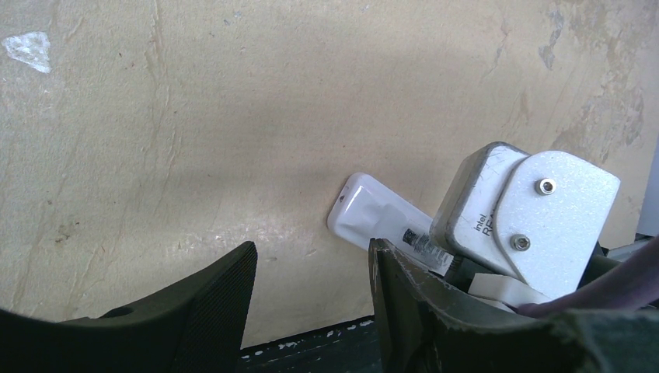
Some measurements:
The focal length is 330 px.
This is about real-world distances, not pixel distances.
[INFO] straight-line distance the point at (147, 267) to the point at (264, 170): 8.8cm.
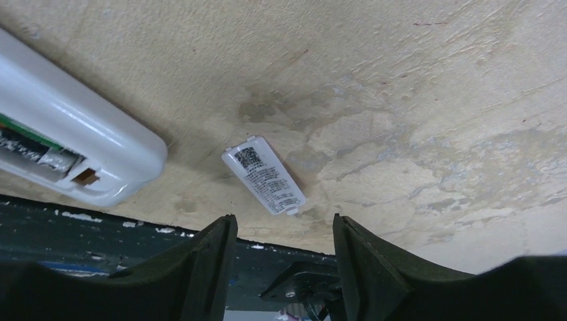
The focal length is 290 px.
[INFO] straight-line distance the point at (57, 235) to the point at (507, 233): 37.5cm.
